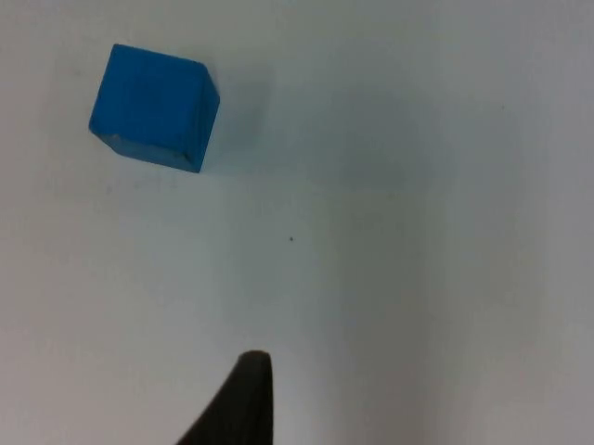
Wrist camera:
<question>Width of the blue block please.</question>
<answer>6.5 centimetres</answer>
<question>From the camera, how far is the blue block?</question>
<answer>29.5 centimetres</answer>
